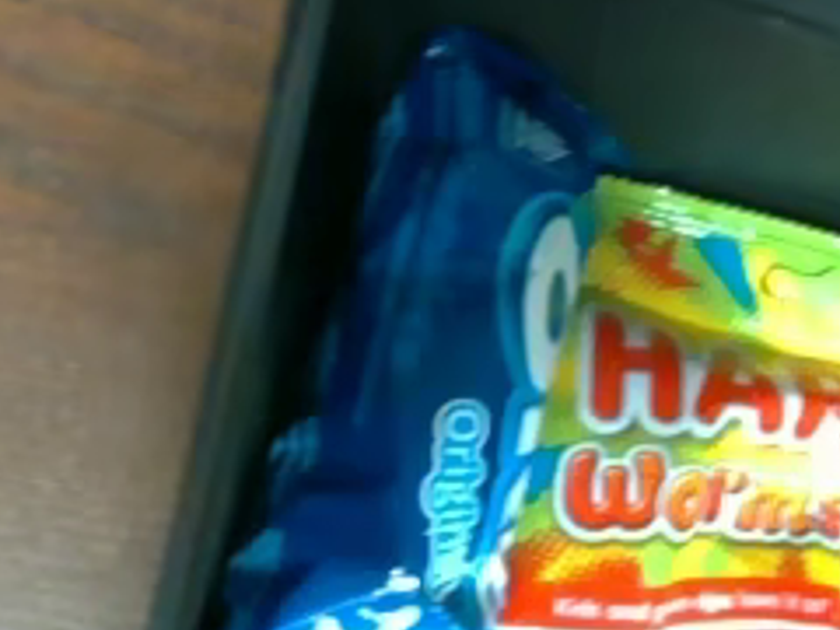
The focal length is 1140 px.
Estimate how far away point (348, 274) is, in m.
0.182
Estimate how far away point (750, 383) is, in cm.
21.4
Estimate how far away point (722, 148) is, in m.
0.208
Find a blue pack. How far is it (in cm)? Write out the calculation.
Position in the image: (404, 463)
Endpoints: (360, 590), (533, 65)
Size in pixels = sqrt((533 - 360)**2 + (590 - 65)**2) = 553 px
True size ~ 8.7 cm
Distance = focal length * true size / size in pixels = 1140 * 8.7 / 553 = 17.9 cm
